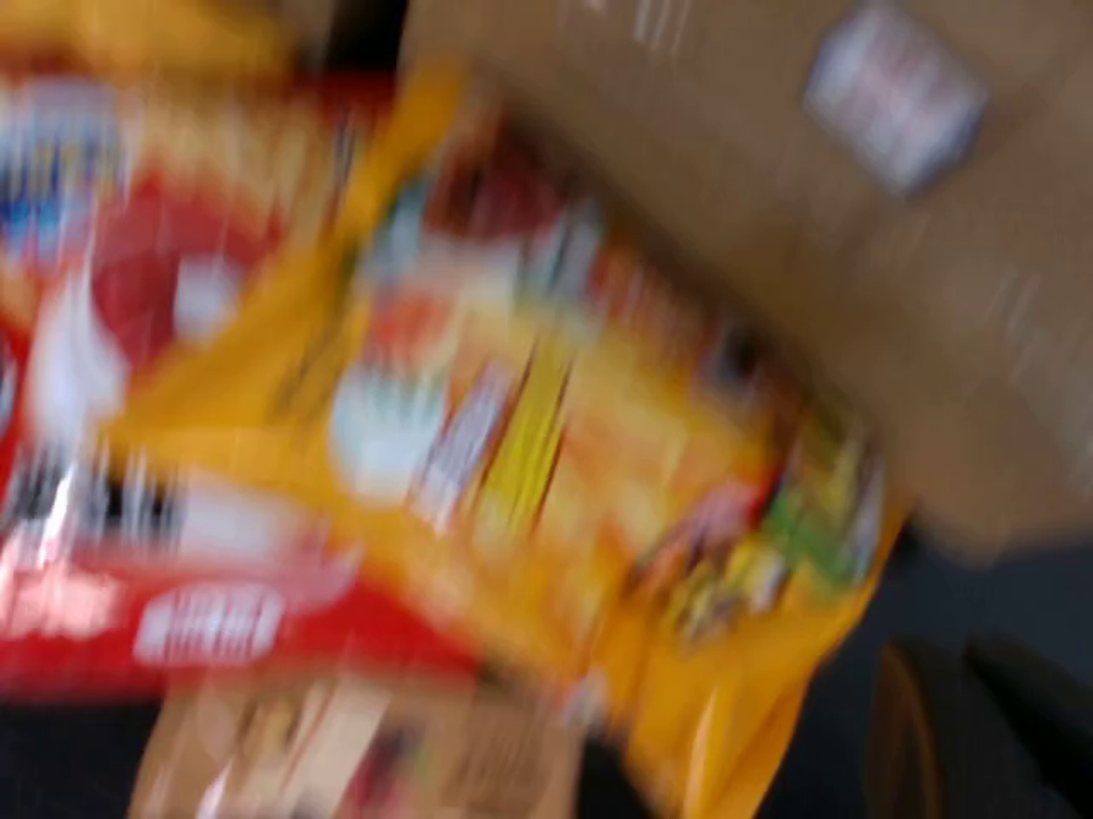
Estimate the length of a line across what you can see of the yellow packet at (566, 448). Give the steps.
Actual size: about 18.7 cm
Opposite edges: (281, 260), (845, 633)
Apparent size = sqrt((845 - 281)^2 + (633 - 260)^2) = 676 px
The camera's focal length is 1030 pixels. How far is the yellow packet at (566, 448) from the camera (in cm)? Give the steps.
Distance = focal length * actual size / apparent size = 1030 * 18.7 / 676 = 28.5 cm
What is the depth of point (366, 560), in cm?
28.1
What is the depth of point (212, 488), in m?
0.274
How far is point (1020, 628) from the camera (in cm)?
37.8
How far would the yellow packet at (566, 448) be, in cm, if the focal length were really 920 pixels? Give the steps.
Distance = focal length * actual size / apparent size = 920 * 18.7 / 676 = 25.4 cm
